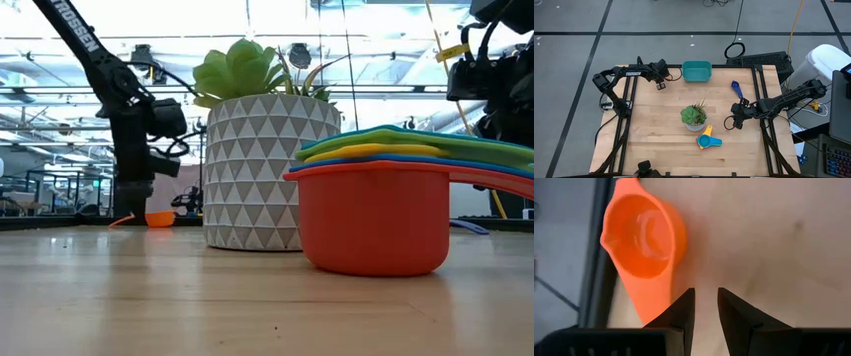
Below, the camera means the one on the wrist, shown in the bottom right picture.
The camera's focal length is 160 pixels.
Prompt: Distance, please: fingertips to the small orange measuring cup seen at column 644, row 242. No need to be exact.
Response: approx. 0.07 meters

